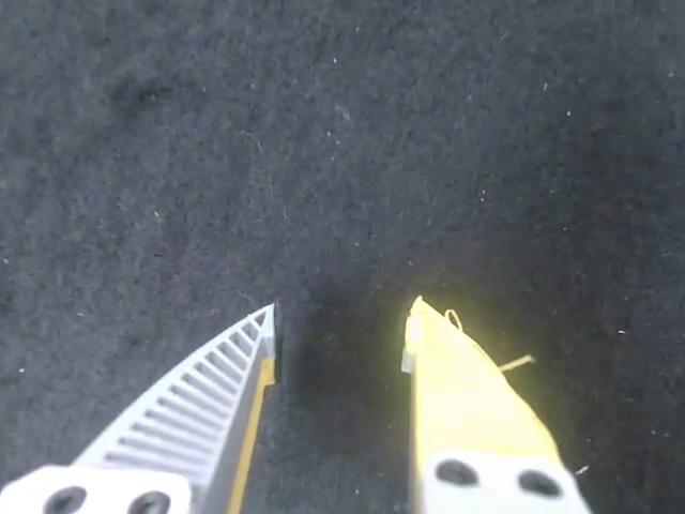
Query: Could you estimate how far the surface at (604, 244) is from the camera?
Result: About 141 millimeters.
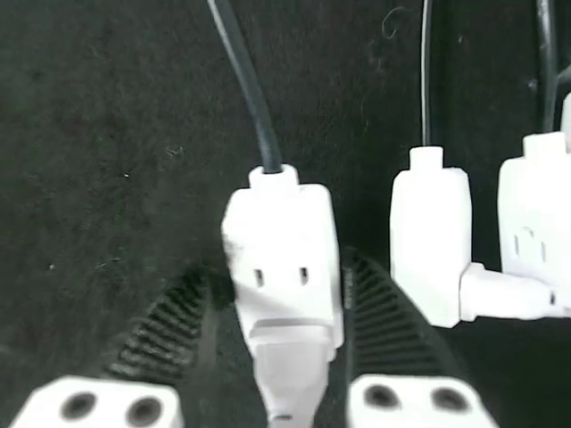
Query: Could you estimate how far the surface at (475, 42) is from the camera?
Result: About 142 millimeters.
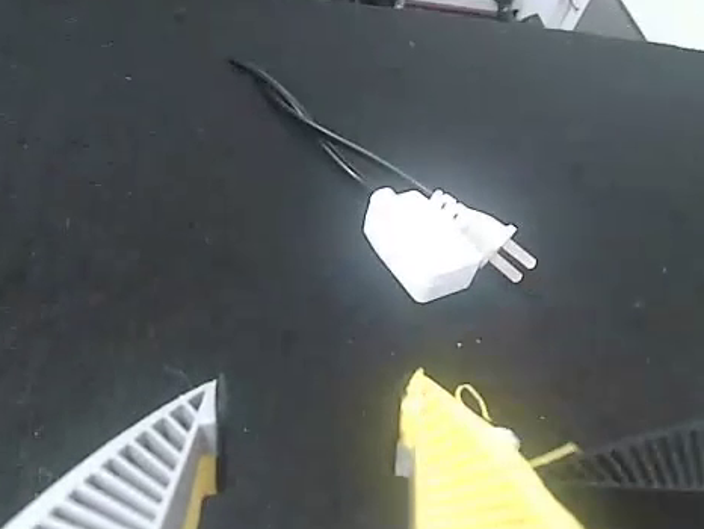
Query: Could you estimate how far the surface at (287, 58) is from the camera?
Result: About 386 millimeters.
